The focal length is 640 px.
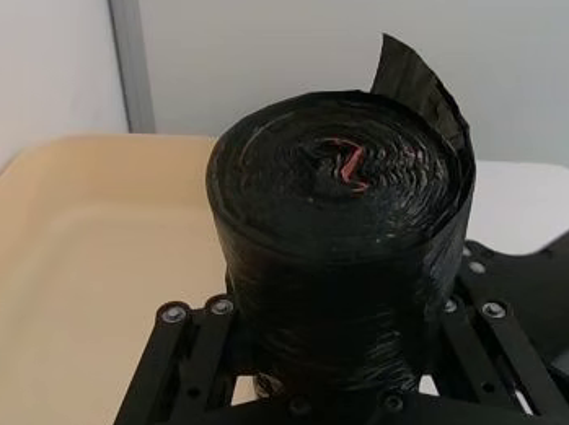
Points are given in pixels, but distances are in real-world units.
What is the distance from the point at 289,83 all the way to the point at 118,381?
0.41 m

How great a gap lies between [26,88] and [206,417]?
48.9 cm

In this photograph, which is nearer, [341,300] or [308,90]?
[341,300]

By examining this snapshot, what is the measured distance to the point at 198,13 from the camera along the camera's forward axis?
70.0 centimetres

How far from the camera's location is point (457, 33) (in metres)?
0.69

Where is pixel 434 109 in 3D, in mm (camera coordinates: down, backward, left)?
(-21, -132, -31)

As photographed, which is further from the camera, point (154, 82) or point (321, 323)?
point (154, 82)

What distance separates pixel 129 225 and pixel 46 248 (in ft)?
0.24

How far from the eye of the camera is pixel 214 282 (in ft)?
1.73

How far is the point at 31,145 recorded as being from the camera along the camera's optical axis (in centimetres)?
56.4

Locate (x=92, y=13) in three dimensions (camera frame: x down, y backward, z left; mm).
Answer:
(-205, -665, 198)

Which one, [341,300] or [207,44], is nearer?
[341,300]

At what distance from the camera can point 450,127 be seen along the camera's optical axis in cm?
12.7

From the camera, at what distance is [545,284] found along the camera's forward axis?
9.71 inches

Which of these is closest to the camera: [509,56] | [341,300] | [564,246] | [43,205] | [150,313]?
[341,300]

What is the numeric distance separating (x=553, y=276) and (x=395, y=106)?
0.494 feet

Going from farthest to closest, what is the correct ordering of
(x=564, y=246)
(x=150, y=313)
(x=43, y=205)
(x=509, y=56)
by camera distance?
1. (x=509, y=56)
2. (x=43, y=205)
3. (x=150, y=313)
4. (x=564, y=246)

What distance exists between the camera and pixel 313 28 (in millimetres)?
698

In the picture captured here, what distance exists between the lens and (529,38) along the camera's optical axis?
68.4 cm

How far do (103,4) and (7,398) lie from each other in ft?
1.40

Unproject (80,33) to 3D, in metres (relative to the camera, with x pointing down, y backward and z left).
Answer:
(-0.178, -0.642, 0.202)

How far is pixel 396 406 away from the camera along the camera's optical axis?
4.73 inches

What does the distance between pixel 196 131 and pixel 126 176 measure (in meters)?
0.21
